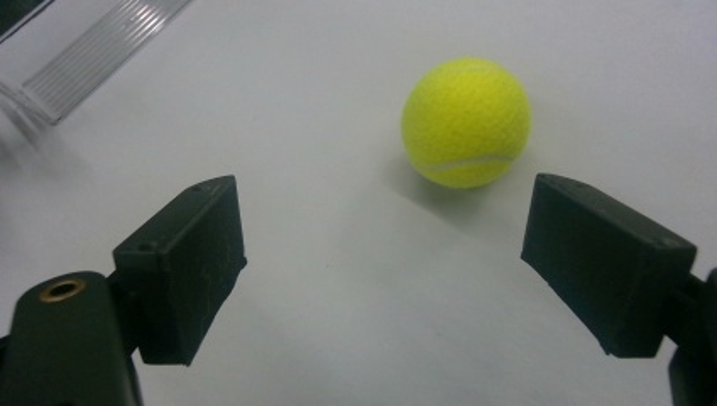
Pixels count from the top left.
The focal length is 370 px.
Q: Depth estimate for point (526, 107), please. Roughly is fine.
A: 18 cm
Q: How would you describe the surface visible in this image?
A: It is a smooth, plain surface of a whitish-grey colour.
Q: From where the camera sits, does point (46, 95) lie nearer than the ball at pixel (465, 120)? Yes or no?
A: No
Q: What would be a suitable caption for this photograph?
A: A tennis ball rests on a pale surface beyond the open jaws of a gripper.
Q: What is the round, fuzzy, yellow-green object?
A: A tennis ball
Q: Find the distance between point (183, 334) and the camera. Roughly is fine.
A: 7 cm
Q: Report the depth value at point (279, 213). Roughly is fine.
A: 24 cm
